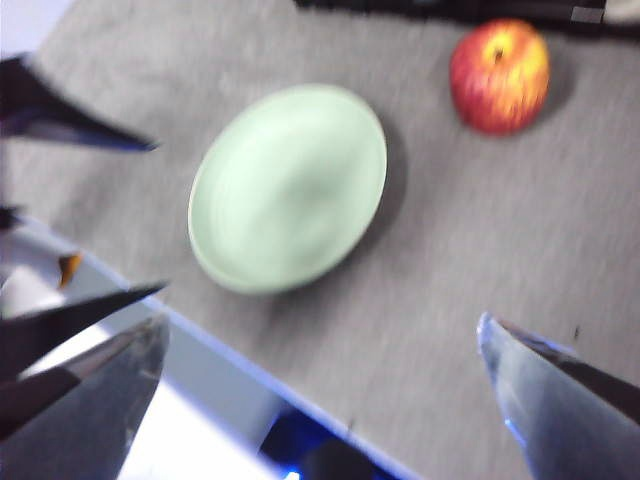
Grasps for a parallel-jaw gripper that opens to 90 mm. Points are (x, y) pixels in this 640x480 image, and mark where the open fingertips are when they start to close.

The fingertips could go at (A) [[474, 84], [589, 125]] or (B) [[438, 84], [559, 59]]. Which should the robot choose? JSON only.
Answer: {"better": "B", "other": "finger_hits_object"}

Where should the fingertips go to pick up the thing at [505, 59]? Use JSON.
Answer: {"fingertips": [[437, 97], [563, 70]]}

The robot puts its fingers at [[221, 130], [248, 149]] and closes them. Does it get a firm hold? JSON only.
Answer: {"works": true}

